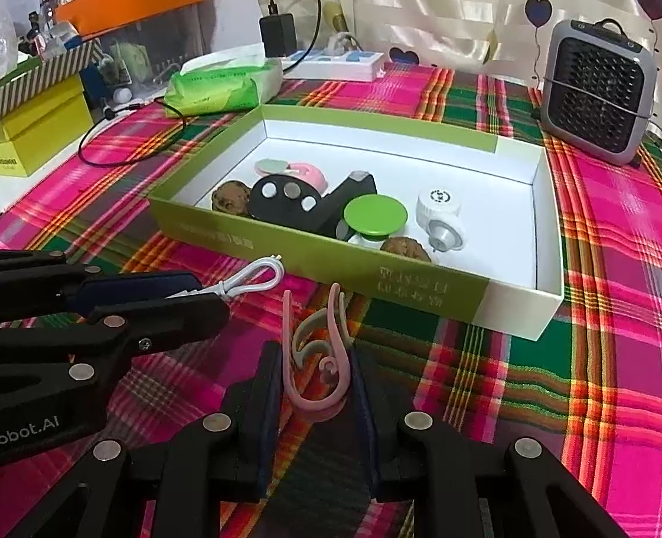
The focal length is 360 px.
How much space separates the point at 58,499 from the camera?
4.5 centimetres

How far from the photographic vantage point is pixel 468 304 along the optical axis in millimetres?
164

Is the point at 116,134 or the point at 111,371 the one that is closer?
the point at 111,371

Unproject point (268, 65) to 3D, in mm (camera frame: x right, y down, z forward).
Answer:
(-70, -238, 373)

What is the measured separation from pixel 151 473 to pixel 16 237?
0.347 m

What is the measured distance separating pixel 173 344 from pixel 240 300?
0.078 meters

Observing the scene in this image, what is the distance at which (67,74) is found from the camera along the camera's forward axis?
1.159 feet

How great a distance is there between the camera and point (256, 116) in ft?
0.972

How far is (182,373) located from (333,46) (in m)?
0.473

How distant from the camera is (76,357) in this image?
0.083 m

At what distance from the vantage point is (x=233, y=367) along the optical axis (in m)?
0.167

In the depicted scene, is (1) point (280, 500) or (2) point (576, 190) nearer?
(1) point (280, 500)

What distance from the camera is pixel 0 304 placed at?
0.097 meters

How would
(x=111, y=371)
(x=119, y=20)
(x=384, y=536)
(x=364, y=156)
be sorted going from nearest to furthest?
(x=111, y=371)
(x=384, y=536)
(x=364, y=156)
(x=119, y=20)

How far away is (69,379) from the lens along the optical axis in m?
0.070

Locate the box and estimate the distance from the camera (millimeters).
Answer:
[521, 302], 149 millimeters

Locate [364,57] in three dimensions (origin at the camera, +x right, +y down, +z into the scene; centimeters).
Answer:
(5.0, -29.1, 44.0)

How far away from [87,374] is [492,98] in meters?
0.480

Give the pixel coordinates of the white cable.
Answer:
(256, 279)

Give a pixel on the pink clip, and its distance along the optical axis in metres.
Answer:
(315, 367), 0.125 metres
